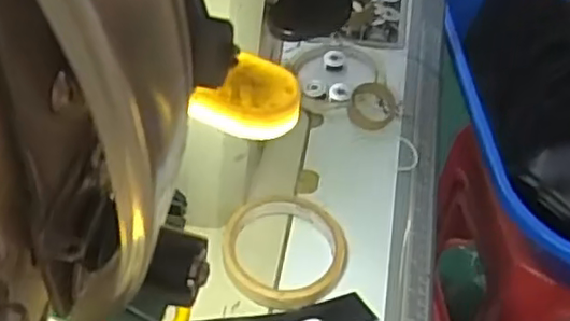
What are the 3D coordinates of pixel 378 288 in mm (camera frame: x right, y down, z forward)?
(69, 94, 524)

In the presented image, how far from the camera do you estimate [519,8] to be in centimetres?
95.7

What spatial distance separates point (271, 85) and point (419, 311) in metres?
0.32

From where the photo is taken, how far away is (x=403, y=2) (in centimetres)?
74.9

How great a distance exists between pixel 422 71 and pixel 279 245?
0.826 ft

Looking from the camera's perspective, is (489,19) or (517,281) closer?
(517,281)

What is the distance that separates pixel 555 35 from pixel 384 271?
493mm

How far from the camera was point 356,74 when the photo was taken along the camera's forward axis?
660 mm

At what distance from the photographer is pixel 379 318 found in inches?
20.08

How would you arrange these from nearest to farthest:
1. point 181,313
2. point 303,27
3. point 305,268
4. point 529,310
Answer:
point 303,27 < point 181,313 < point 305,268 < point 529,310

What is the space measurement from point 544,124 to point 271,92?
601mm

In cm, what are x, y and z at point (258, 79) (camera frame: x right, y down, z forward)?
(-0.9, -2.9, 25.5)

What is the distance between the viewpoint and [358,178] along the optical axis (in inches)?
23.44

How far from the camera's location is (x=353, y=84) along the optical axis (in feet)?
2.10

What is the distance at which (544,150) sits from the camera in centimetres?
73.3

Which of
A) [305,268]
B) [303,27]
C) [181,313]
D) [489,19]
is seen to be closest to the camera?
[303,27]

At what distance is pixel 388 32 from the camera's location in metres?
0.72

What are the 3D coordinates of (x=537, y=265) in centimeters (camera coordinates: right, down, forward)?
(28.9, 12.0, 81.6)

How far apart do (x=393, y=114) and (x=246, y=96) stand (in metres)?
0.41

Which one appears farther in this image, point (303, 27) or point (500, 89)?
point (500, 89)

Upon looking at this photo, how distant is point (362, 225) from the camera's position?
0.56 meters

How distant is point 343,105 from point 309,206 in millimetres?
124

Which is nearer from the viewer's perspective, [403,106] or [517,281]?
[403,106]
